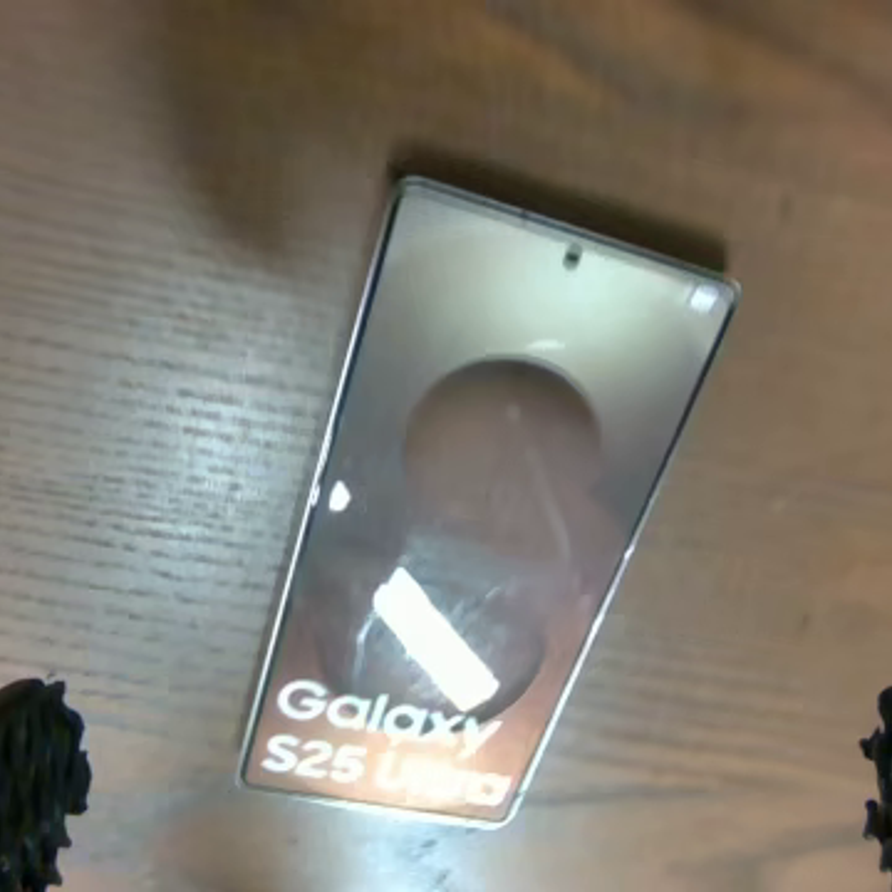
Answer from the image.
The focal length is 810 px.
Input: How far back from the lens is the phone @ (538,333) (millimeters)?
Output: 177
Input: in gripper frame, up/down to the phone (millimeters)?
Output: up 17
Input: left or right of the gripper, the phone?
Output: right
